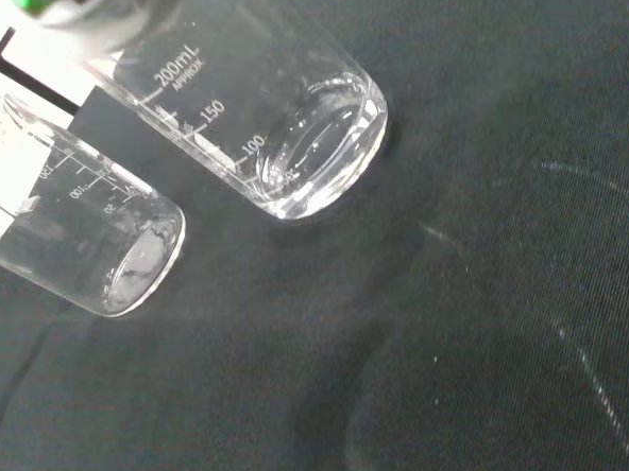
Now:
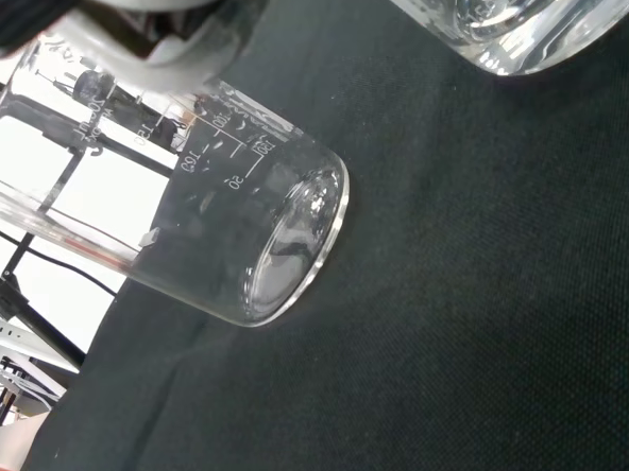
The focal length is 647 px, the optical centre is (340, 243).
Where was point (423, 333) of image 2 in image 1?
[197, 352]
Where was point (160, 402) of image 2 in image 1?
[35, 350]
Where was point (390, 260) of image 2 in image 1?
[194, 299]
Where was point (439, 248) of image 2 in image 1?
[217, 302]
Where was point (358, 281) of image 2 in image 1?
[175, 306]
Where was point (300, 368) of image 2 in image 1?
[132, 353]
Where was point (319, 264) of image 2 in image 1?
[156, 284]
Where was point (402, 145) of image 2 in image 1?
[219, 217]
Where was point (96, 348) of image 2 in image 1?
out of view
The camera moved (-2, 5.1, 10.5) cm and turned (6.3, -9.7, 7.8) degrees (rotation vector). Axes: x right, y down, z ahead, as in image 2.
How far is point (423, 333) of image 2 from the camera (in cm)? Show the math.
Match in image 1: (197, 352)
Lens distortion: small
With the camera's turn undone = (197, 352) rotated by (-6.3, 9.7, -7.8) degrees = (327, 435)
Disparity in y = 435 - 333 = 102 px
Pixels from centre = 435 - 243 = 192 px
Depth = (focal length · move down - pixels from centre · move ahead) / disparity = (647 · 5.1 - 192 · 10.5) / 102 = (3299.7 - 2016) / 102 = 1283.7 / 102 = 12.6 cm
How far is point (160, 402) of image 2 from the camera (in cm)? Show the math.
Match in image 1: (35, 350)
Lens distortion: small
With the camera's turn undone = (35, 350) rotated by (-6.3, 9.7, -7.8) degrees = (175, 448)
Disparity in y = 448 - 402 = 46 px
Pixels from centre = 448 - 243 = 205 px
Depth = (focal length · move down - pixels from centre · move ahead) / disparity = (647 · 5.1 - 205 · 10.5) / 46 = (3299.7 - 2152.5) / 46 = 1147.2 / 46 = 24.9 cm
